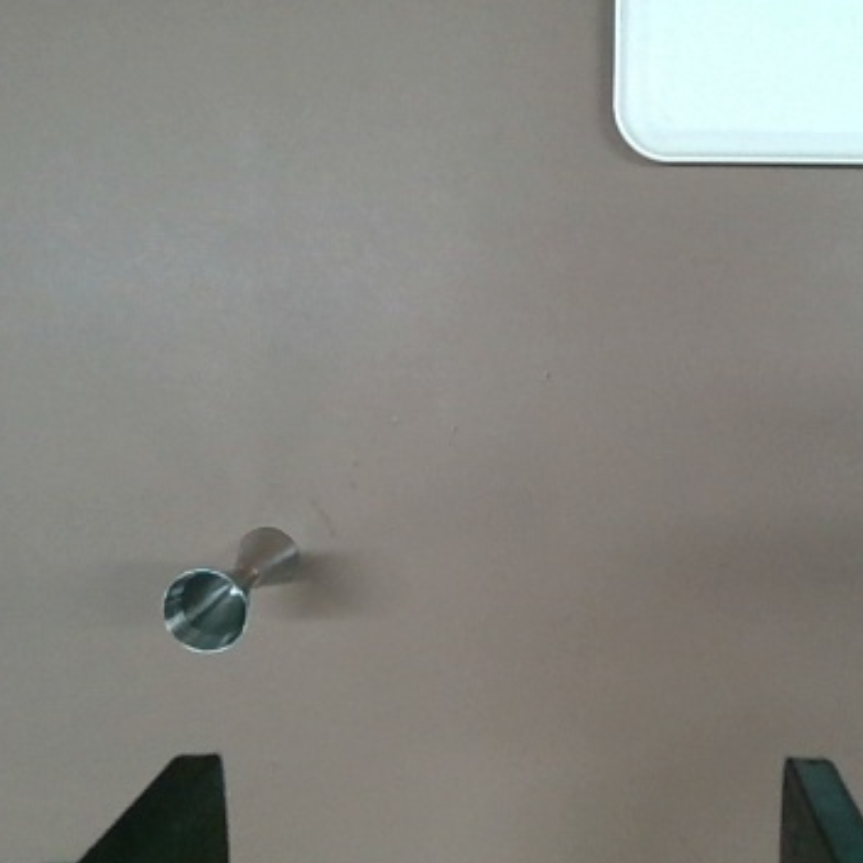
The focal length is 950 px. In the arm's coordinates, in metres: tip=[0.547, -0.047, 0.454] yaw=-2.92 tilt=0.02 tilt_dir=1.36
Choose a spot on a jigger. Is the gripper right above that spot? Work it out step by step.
Jigger: at (221, 596)
Where the gripper would land: (555, 478)
Error right in the image ~ -0.183 m
Error up in the image ~ -0.048 m
Image right, in the arm's axes = (cos(yaw), sin(yaw)) = (cos(-2.92), sin(-2.92)) = (-0.976, -0.220)
Image up, in the arm's axes = (-sin(yaw), cos(yaw)) = (0.220, -0.976)
Move = error right * image right + error up * image up = -0.183 * (-0.976, -0.220) + (-0.048) * (0.220, -0.976) = (0.168, 0.087) m
Target = tip + move = (0.547, -0.047) + (0.168, 0.087) = (0.715, 0.040) m
Distance to move = sqrt(0.168**2 + 0.087**2) = 0.189 m
Lined up (within 0.02 m)? 0.189 >= 0.02, so no
